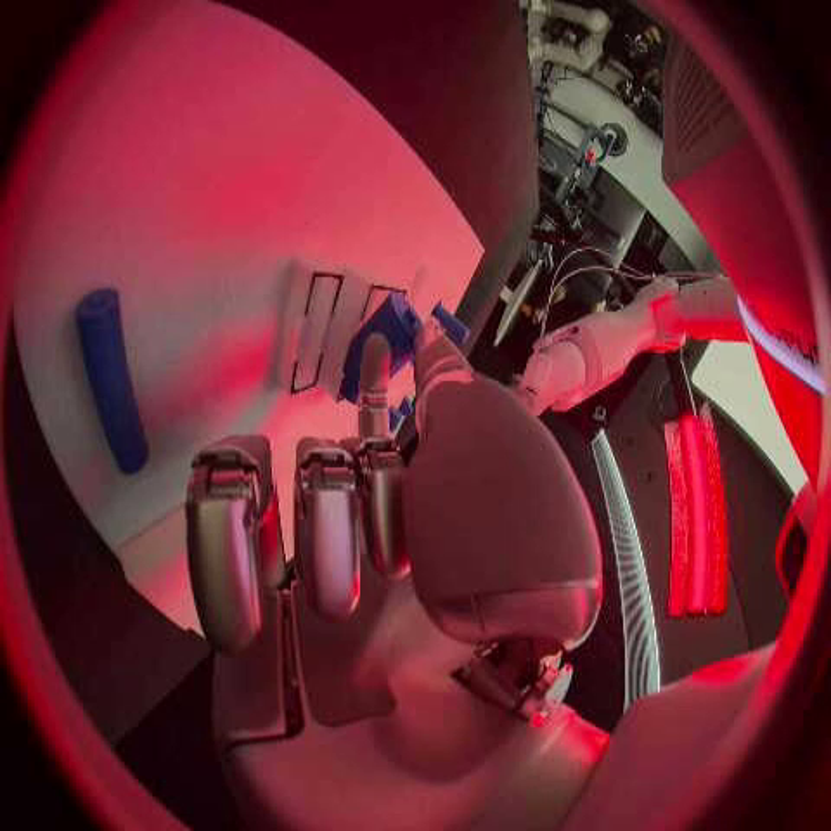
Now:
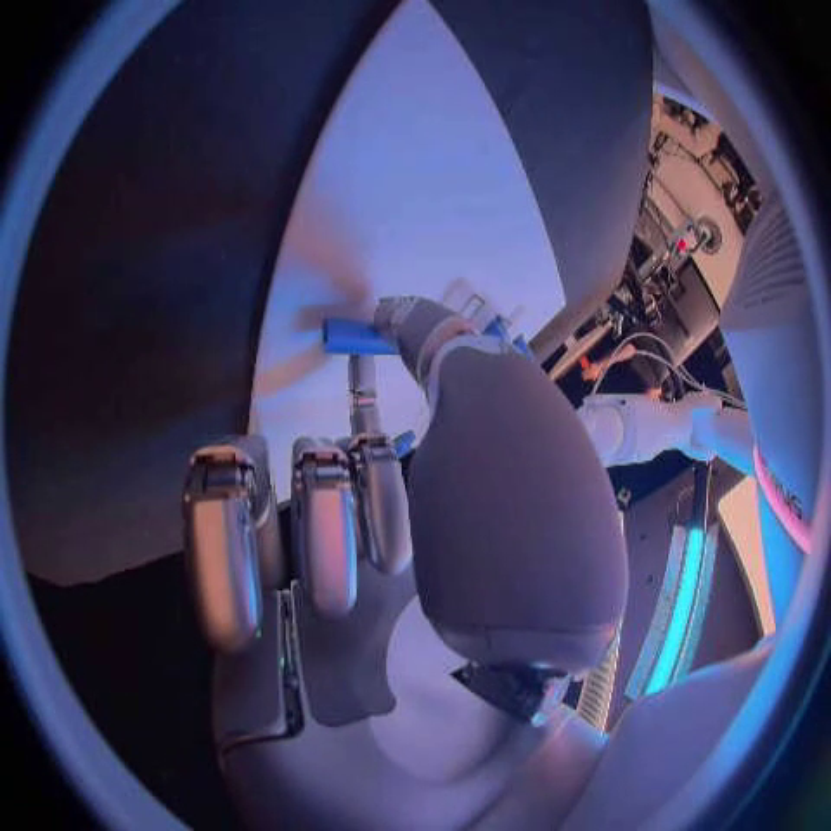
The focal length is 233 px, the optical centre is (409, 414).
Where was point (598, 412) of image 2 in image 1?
[551, 352]
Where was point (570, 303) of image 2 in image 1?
[489, 254]
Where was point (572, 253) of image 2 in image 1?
[467, 179]
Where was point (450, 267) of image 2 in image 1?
[266, 254]
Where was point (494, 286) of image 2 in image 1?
[363, 253]
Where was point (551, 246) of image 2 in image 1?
[431, 173]
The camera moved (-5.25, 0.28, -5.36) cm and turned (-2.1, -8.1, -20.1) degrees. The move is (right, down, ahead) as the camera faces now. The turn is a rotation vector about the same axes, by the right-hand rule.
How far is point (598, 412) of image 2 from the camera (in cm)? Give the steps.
Match in image 1: (551, 352)
Lens distortion: too large to triangulate
Estimated depth ≈ 35.4 cm
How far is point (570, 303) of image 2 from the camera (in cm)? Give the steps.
Match in image 1: (489, 254)
Lens distortion: too large to triangulate
Estimated depth ≈ 33.9 cm
